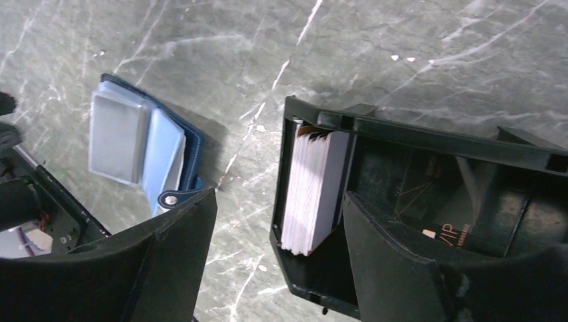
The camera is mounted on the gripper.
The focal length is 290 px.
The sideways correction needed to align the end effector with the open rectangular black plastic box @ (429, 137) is 7 centimeters right.
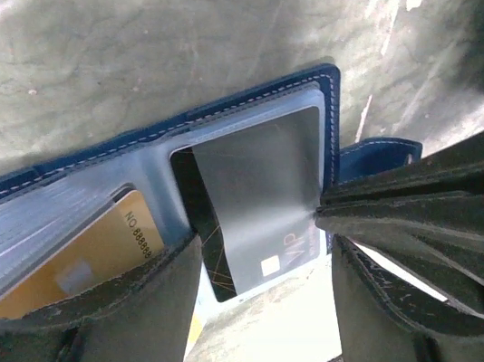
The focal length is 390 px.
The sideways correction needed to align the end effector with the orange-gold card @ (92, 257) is 5 centimeters left.
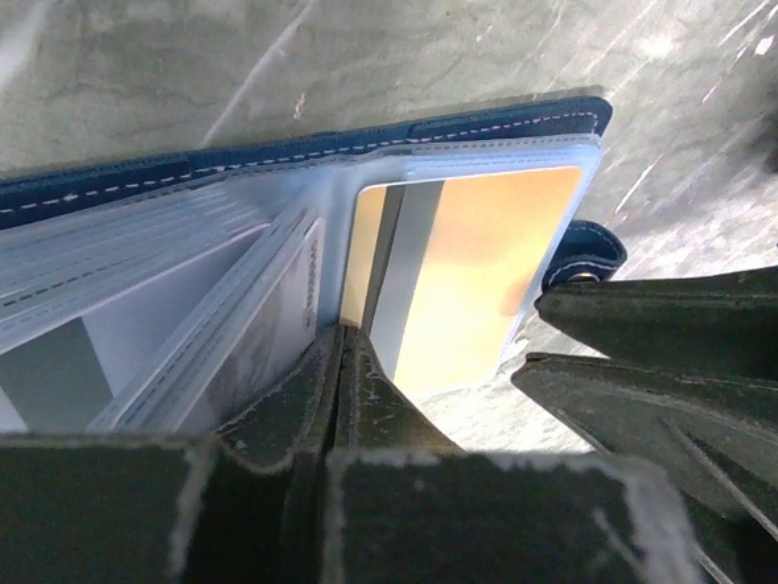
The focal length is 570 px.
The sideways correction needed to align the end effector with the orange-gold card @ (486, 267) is 4 centimeters right.
